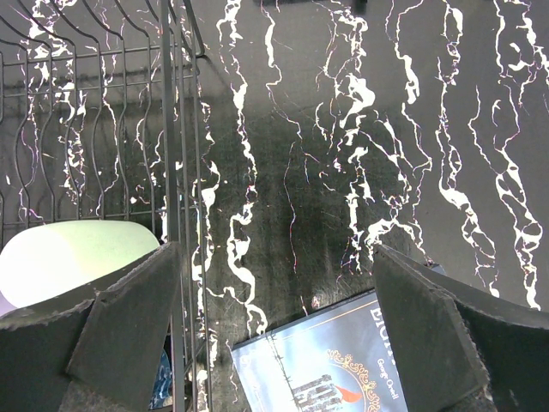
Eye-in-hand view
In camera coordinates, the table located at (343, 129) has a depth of 34.2 centimetres.
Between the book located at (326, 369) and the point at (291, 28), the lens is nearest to the book located at (326, 369).
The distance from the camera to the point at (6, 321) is 6.5 centimetres.
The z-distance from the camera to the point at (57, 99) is 36.5 centimetres.
